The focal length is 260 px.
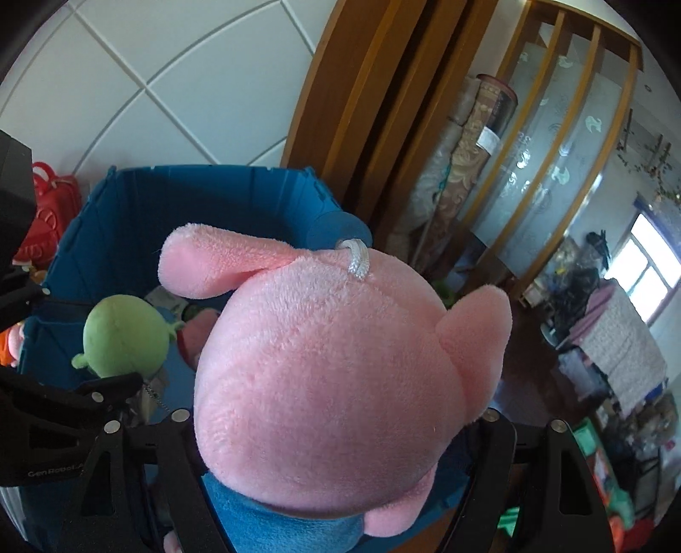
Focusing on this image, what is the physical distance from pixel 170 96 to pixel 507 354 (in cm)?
288.4

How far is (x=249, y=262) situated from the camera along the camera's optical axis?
0.257 ft

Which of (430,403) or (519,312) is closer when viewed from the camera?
(430,403)

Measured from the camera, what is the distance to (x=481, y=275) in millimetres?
1207

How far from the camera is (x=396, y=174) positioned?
2.765 feet

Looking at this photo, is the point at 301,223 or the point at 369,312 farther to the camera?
the point at 301,223

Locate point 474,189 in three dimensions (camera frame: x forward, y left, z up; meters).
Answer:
(1.067, -0.663, 0.480)

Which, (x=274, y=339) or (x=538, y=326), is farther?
(x=538, y=326)

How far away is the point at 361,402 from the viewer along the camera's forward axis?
0.063 m

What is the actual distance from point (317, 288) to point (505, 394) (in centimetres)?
236.0

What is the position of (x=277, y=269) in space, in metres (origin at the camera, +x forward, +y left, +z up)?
(0.083, 0.019, 0.006)

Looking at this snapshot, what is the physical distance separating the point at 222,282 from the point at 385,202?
3.039 ft

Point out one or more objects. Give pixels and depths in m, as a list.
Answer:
- pink pig plush (332, 374): 0.064 m

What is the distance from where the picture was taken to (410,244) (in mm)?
1123

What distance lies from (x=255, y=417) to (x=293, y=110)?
2.667ft

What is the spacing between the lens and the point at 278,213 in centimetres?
53.1

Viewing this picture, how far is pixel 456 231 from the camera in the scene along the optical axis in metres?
1.226

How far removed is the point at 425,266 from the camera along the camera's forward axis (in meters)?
1.252
